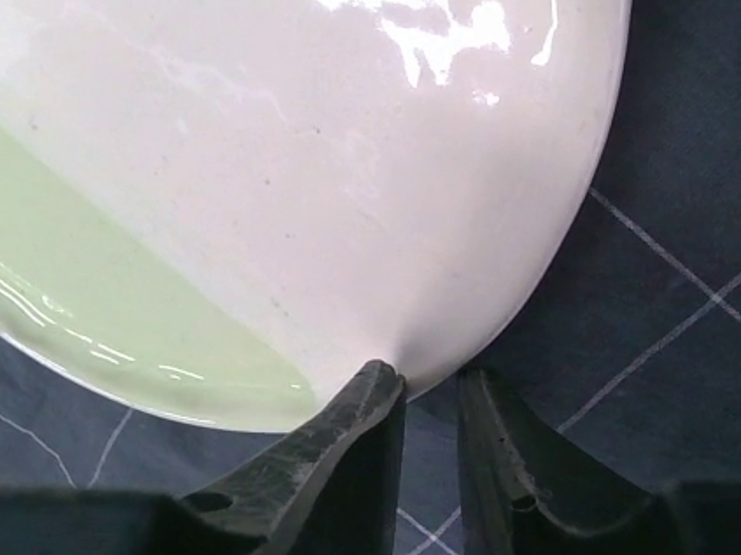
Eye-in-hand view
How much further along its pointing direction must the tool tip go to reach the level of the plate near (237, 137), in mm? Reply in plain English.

The axial distance from the jaws to the plate near (237, 137) is 38 mm.

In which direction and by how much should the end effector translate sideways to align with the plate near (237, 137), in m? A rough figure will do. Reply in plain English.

To line the gripper up with the plate near (237, 137), it needs to move 0.04 m to the left.

